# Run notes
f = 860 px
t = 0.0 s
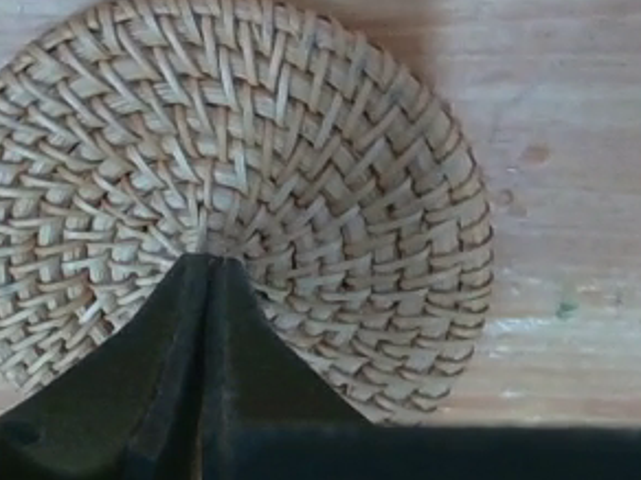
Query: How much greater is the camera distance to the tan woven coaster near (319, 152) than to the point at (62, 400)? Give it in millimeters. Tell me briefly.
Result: The tan woven coaster near (319, 152) is farther by 58 mm.
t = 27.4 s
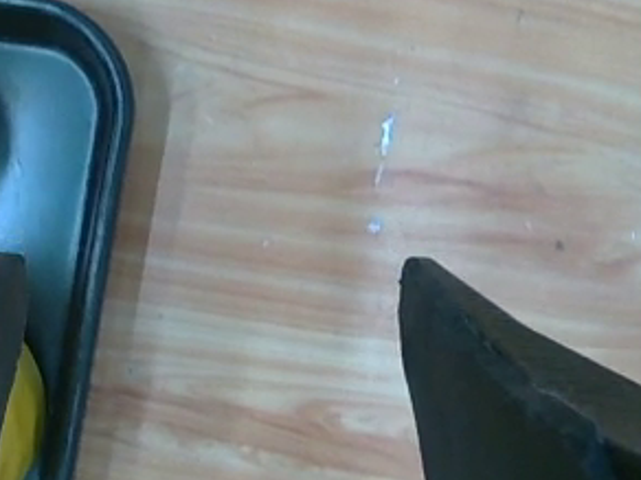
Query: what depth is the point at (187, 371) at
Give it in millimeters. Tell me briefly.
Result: Depth: 308 mm.
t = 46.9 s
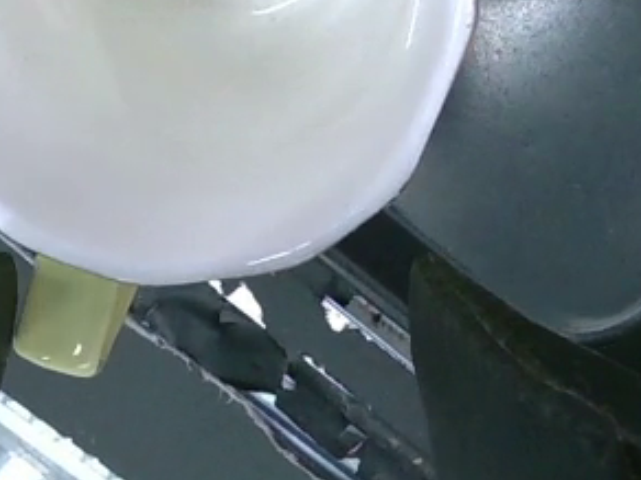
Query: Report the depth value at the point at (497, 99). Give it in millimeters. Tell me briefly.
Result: Roughly 223 mm from the viewpoint.
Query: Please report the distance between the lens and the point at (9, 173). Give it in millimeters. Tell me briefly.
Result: Approximately 118 mm.
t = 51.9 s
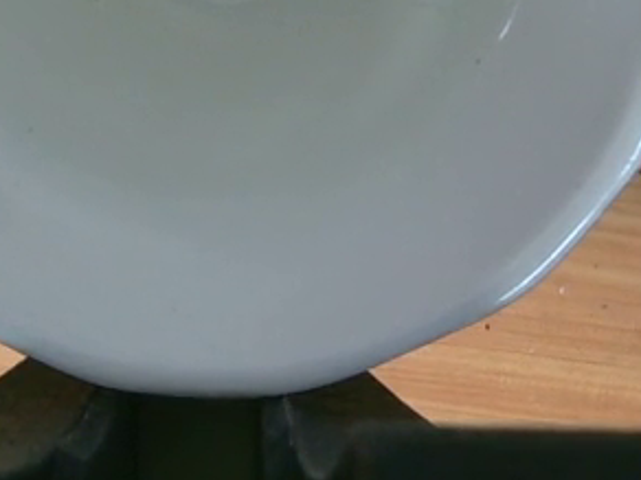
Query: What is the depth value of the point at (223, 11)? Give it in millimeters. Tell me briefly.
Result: Around 120 mm.
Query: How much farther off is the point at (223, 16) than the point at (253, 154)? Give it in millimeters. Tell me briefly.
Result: Something like 23 mm.
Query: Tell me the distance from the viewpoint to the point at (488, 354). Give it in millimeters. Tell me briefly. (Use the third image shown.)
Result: It's roughly 109 mm from the lens.
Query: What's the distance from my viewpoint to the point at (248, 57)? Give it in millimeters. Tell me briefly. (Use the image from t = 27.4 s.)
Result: Its depth is about 295 mm.
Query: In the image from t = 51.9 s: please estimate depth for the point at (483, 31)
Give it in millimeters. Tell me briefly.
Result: It's roughly 89 mm from the lens.
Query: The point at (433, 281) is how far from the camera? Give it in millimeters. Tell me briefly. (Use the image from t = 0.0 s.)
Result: Estimated at 152 mm.
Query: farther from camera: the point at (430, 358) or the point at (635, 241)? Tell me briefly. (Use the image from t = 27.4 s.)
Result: The point at (635, 241) is deeper.
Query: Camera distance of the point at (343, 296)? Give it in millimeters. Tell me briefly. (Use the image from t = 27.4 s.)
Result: Its depth is about 306 mm.
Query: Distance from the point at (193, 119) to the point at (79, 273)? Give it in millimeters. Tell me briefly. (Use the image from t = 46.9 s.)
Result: About 34 mm apart.
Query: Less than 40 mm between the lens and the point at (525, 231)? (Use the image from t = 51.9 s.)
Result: no
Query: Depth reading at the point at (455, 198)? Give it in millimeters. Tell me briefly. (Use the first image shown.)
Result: Estimated at 147 mm.
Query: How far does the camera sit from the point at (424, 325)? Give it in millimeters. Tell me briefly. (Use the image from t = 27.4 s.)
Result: Around 134 mm.
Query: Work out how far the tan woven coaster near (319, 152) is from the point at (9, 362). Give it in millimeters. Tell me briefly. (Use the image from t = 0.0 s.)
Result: Straight line: 74 mm.
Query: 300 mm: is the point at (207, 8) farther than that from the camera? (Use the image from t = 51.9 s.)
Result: no
